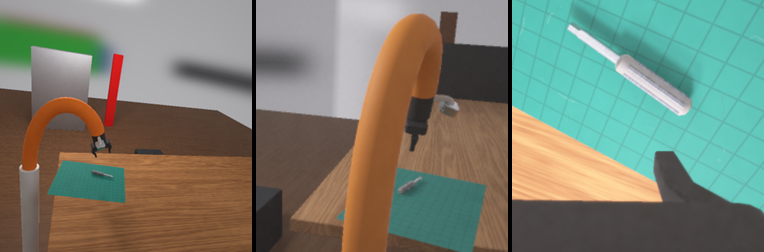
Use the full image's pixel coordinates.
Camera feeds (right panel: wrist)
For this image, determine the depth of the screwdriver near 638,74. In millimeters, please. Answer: 204 mm.
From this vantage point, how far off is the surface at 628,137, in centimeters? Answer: 25.1 cm.
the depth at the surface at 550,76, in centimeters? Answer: 24.0 cm.
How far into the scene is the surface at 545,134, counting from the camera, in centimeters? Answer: 27.2 cm.
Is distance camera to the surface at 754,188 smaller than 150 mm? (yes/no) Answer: No.
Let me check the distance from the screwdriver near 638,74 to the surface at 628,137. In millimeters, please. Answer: 69 mm.
